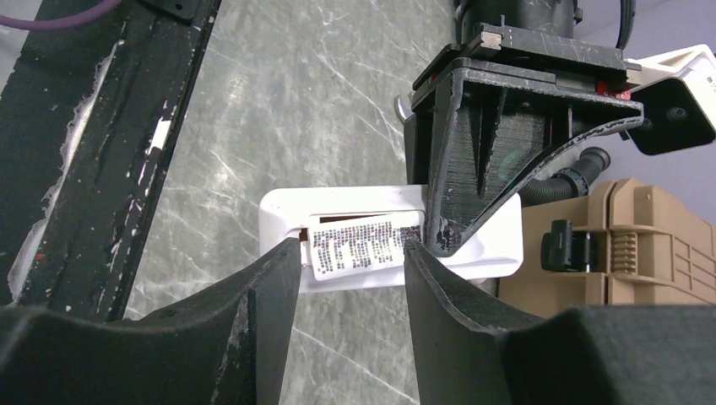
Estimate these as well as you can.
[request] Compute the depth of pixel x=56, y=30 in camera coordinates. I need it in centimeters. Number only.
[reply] 30.8
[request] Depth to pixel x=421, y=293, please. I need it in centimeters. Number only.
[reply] 10.0
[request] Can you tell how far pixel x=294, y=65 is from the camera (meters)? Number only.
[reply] 0.428
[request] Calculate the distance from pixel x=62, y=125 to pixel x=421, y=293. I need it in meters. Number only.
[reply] 0.347
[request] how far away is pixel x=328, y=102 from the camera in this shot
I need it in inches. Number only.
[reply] 17.6
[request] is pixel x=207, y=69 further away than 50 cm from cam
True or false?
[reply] false
